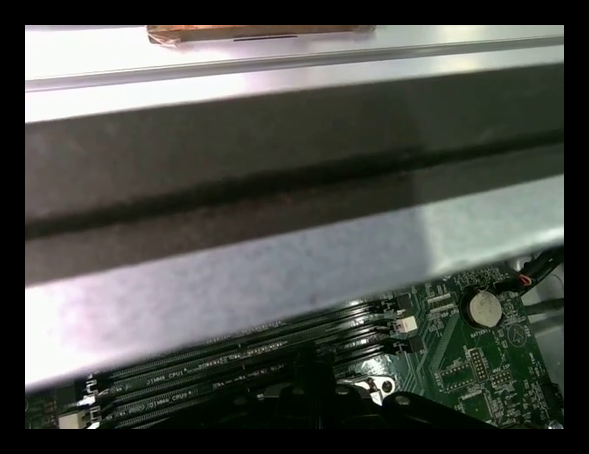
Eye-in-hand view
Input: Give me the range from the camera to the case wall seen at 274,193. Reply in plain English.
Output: Depth: 2.8 cm.
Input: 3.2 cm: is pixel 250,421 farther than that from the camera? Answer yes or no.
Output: yes
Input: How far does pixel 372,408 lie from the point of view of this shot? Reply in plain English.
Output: The depth is 8.4 cm.
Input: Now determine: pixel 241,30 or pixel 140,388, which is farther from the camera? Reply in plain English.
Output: Pixel 241,30 is further away.
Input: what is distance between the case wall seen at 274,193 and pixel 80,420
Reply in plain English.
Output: They're about 15.5 cm apart.
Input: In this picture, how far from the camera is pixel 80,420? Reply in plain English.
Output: That's 13.3 cm.
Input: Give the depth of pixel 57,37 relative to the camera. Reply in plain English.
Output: Approximately 20.4 cm.
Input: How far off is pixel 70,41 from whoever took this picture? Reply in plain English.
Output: Maybe 20.5 cm.
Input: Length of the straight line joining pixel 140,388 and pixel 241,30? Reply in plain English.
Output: ~21.8 cm
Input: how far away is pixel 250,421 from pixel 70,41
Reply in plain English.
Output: Estimated: 23.6 cm.
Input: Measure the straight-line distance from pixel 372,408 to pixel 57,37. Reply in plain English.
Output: About 25.4 cm apart.
